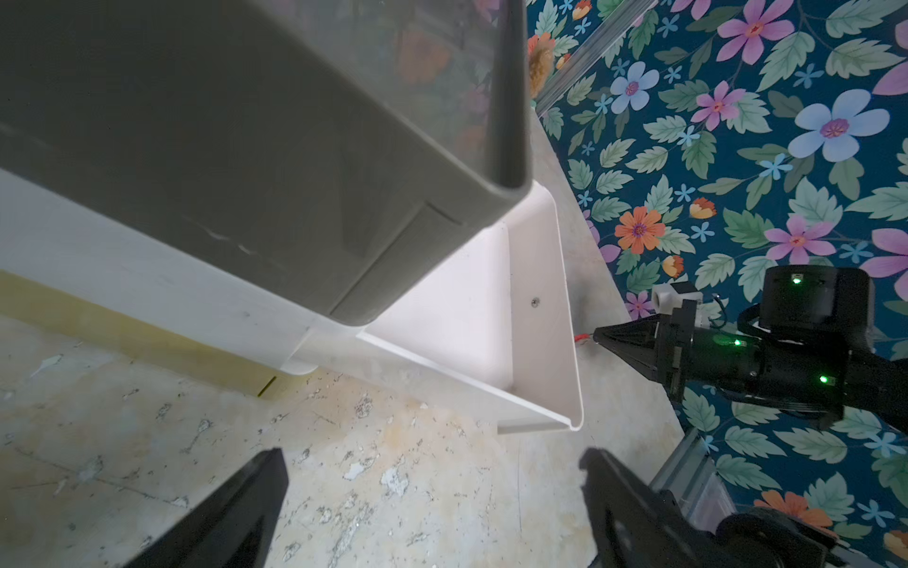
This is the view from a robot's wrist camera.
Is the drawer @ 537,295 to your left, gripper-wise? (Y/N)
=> N.
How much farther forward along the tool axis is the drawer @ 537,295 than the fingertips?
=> Roughly 18 centimeters.
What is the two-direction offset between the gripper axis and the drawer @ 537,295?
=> Right 9 centimeters and down 4 centimeters.
